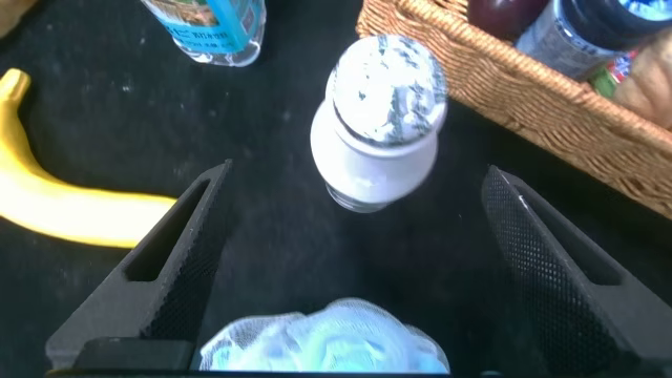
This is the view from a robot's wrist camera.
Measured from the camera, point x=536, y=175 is nine inches away.
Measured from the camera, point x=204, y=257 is four inches away.
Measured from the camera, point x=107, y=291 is three inches away.
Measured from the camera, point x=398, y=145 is four inches away.
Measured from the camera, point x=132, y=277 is three inches away.
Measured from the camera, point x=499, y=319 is nine inches away.
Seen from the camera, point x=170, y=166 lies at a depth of nine inches.
